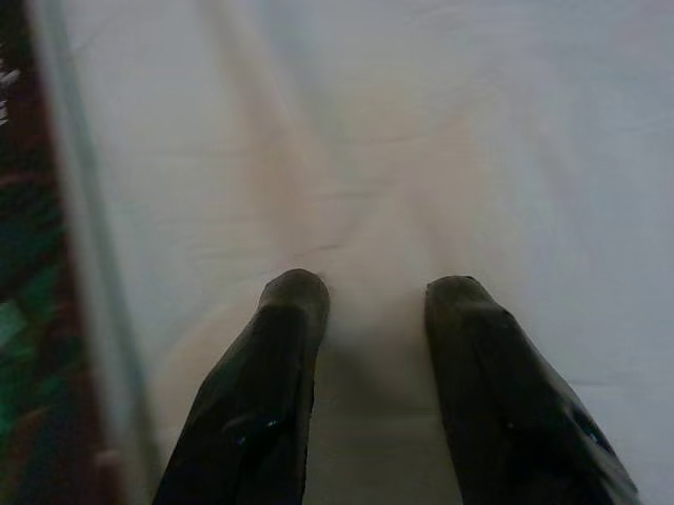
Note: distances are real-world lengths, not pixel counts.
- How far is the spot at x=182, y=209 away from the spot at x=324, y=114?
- Approx. 2.0 inches.
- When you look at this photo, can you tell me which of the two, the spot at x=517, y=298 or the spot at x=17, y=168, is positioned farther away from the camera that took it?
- The spot at x=17, y=168.
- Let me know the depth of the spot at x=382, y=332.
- Approx. 4.1 inches.
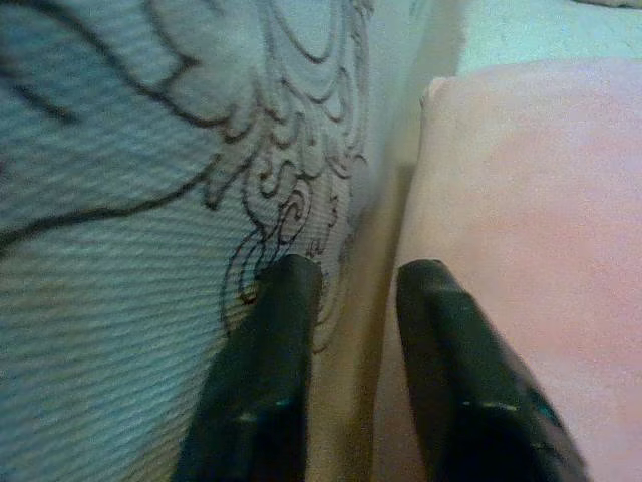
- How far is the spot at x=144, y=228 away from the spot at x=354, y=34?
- Approx. 4.5 inches.
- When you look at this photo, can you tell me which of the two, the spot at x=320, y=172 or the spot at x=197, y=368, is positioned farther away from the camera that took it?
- The spot at x=320, y=172.
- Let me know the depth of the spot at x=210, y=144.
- Approx. 2.9 inches.
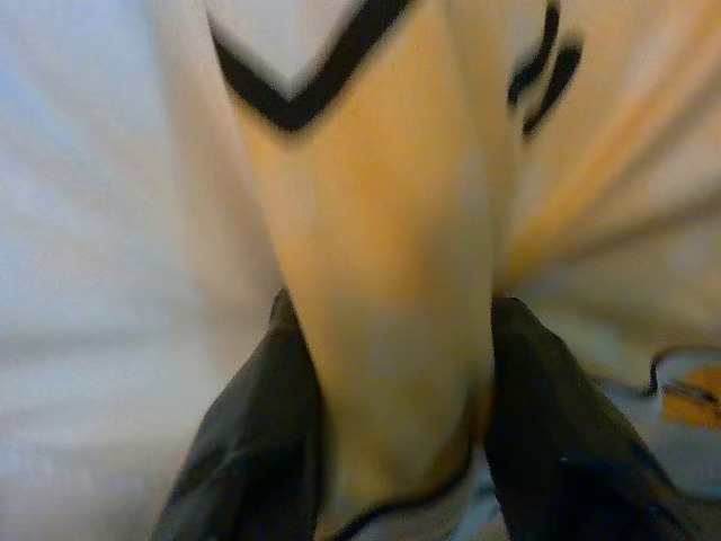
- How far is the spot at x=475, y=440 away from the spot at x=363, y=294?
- Approx. 1.3 inches.
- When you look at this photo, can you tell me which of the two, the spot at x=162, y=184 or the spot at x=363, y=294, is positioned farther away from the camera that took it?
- The spot at x=162, y=184.
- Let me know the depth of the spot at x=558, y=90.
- Approx. 3.0 inches.
